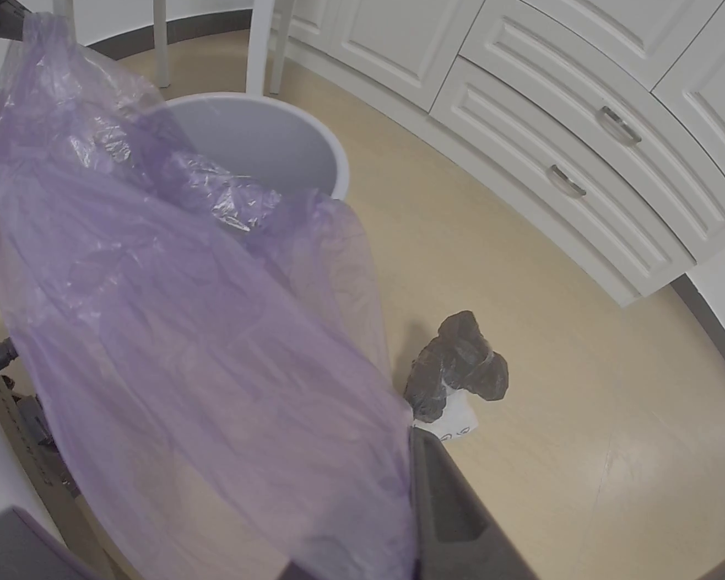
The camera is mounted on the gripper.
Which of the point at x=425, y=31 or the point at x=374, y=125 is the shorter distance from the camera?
The point at x=425, y=31.

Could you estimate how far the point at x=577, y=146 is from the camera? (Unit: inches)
19.2in.

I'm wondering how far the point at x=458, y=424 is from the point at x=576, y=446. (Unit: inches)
11.8in.

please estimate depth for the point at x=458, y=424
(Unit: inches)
13.2in.

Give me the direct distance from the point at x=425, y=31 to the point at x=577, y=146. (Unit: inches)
18.3in.

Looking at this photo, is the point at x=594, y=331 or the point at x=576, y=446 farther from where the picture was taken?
The point at x=594, y=331.

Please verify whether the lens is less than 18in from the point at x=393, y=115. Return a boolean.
False

